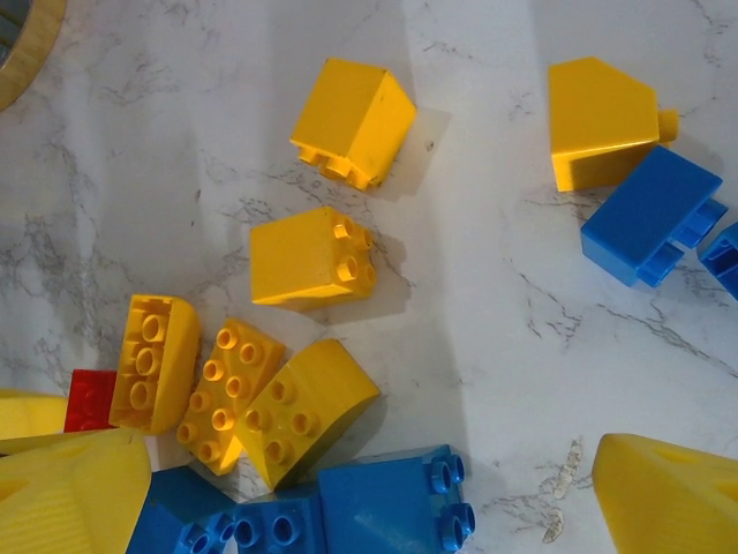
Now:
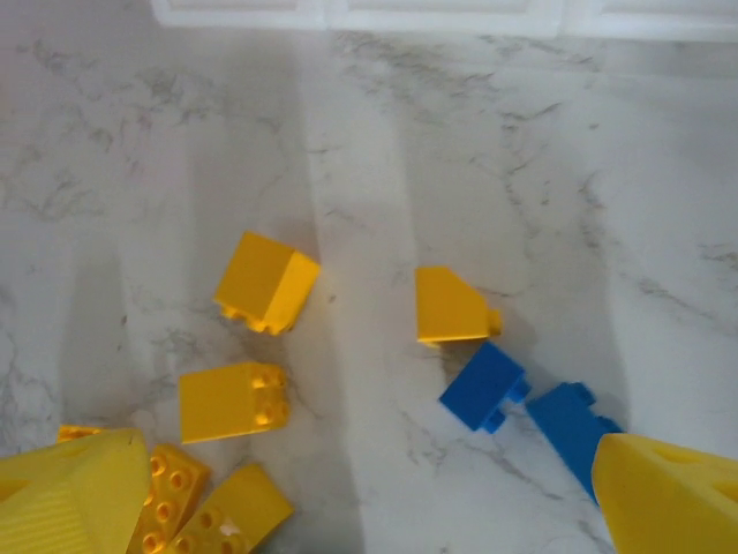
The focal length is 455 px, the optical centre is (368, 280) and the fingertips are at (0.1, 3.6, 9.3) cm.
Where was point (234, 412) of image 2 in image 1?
[311, 264]
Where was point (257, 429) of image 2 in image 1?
[338, 287]
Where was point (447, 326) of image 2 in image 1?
[596, 133]
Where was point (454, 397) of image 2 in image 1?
[606, 223]
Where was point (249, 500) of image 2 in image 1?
[327, 374]
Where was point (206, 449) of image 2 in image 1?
[281, 323]
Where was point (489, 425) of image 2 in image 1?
[655, 264]
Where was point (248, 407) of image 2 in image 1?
[328, 259]
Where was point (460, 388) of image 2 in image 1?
[614, 210]
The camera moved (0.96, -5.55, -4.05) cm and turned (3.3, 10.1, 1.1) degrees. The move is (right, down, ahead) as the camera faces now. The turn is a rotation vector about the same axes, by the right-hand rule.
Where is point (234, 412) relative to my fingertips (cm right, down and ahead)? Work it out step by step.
In image 1: (311, 264)
Lens distortion: small
Without the rotation = (311, 264) rotated by (-3.3, -10.1, -1.1) degrees = (227, 292)
Shift in y = 292 - 412 = -120 px
Pixels from centre = 292 - 280 = 12 px
Depth = (focal length × move down - pixels from centre × move ahead) / shift = (455 × (-5.55) - 12 × (-4.05)) / (-120) = (-2525.25 - (-48.6)) / (-120) = -2476.65 / (-120) = 20.6 cm
Right of the camera = (x - centre x) × depth / focal length = (234 - 368) × 20.6 / 455 = -6.1 cm
Down from the camera = (y - centre y) × depth / focal length = (412 - 280) × 20.6 / 455 = 6.0 cm
Offset = (right, down, depth) - fingertips = (-6.1, 6.0, 20.6) - (0.1, 3.6, 9.3) = (-6.2, 2.4, 11.3) cm
Between the fingers? no
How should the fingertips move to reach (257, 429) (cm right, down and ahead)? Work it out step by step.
In image 1: (338, 287)
Lens distortion: small
Without the rotation = (338, 287) rotated by (-3.3, -10.1, -1.1) degrees = (256, 315)
Shift in y = 315 - 429 = -114 px
Pixels from centre = 315 - 280 = 35 px
Depth = (focal length × move down - pixels from centre × move ahead) / shift = (455 × (-5.55) - 35 × (-4.05)) / (-114) = (-2525.25 - (-141.75)) / (-114) = -2383.5 / (-114) = 20.9 cm
Right of the camera = (x - centre x) × depth / focal length = (257 - 368) × 20.9 / 455 = -5.1 cm
Down from the camera = (y - centre y) × depth / focal length = (429 - 280) × 20.9 / 455 = 6.8 cm
Offset = (right, down, depth) - fingertips = (-5.1, 6.8, 20.9) - (0.1, 3.6, 9.3) = (-5.2, 3.2, 11.6) cm
Between the fingers? no
